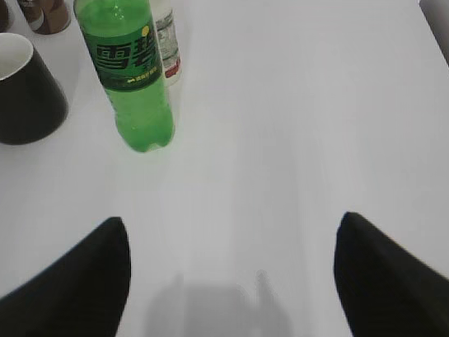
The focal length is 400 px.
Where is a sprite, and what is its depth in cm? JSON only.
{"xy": [113, 8], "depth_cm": 30.2}
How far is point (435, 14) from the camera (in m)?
0.606
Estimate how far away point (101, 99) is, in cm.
47.5
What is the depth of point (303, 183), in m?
0.397
